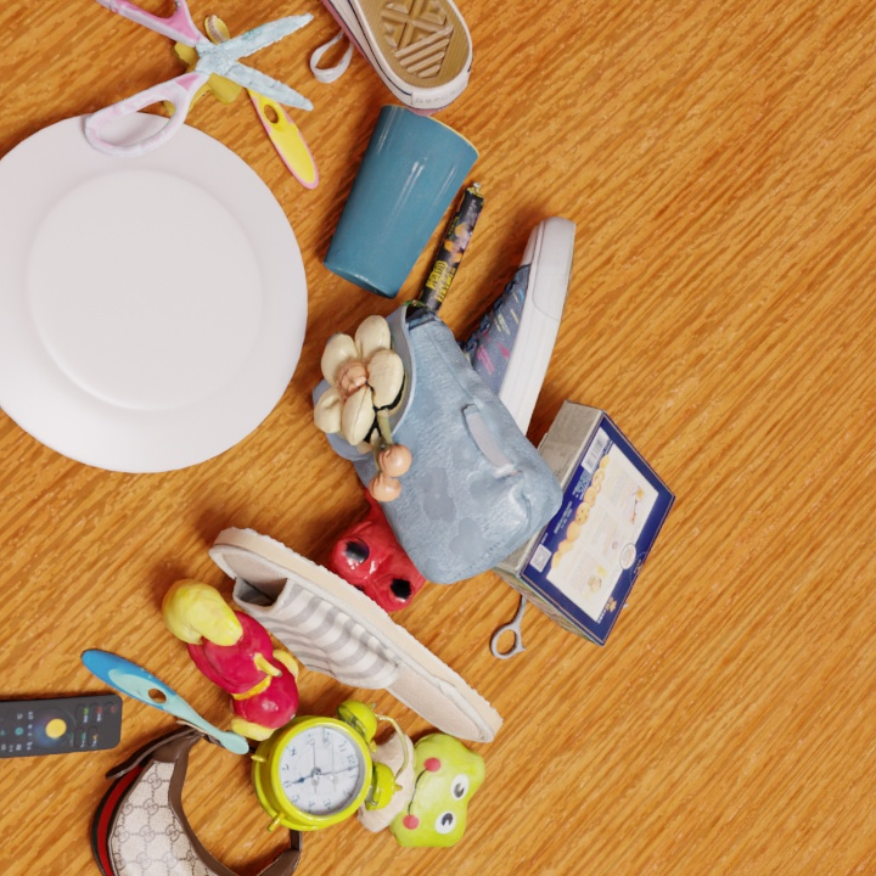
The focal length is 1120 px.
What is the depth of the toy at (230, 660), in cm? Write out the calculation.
Edge pixels: (175, 581), (271, 735)
Real span across the view ≈ 12.7 cm
Span in pixels = √((271 − 175)² + (735 − 581)²) = 181 px
Distance = focal length × real span / span in pixels = 1120 × 12.7 / 181 = 78.6 cm
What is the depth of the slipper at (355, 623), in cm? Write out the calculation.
Edge pixels: (213, 543), (490, 741)
Real span across the view ≈ 24.7 cm
Span in pixels = √((490 − 213)² + (741 − 543)²) = 340 px
Distance = focal length × real span / span in pixels = 1120 × 24.7 / 340 = 81.4 cm
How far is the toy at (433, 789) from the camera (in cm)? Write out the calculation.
Edge pixels: (456, 739), (405, 847)
Real span across the view ≈ 9.4 cm
Span in pixels = √((456 − 405)² + (847 − 739)²) = 119 px
Distance = focal length × real span / span in pixels = 1120 × 9.4 / 119 = 88.5 cm
